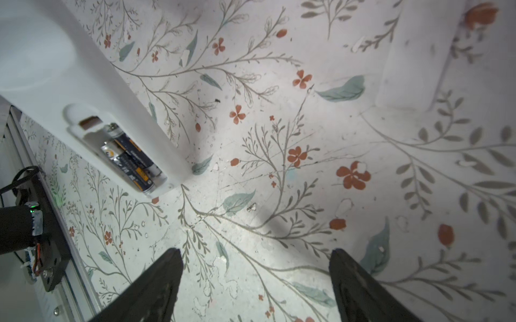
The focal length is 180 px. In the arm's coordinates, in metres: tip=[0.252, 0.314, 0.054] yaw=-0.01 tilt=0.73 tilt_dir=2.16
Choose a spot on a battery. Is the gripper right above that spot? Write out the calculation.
Battery: pixel (113, 151)
Spot straight below the gripper: (277, 239)
Offset right in the image: about -0.088 m
Offset up in the image: about 0.057 m
Image right, in the arm's axes = (cos(yaw), sin(yaw)) = (cos(-0.01), sin(-0.01)) = (1.000, -0.010)
Image up, in the arm's axes = (-sin(yaw), cos(yaw)) = (0.010, 1.000)
Move = offset right * image right + offset up * image up = -0.088 * (1.000, -0.010) + 0.057 * (0.010, 1.000) = (-0.087, 0.058) m
Goal = tip + move = (0.252, 0.314) + (-0.087, 0.058) = (0.165, 0.372) m
Length of the move = sqrt((-0.087)^2 + 0.058^2) = 0.105 m
Lined up (within 0.02 m)? 0.105 >= 0.02, so no
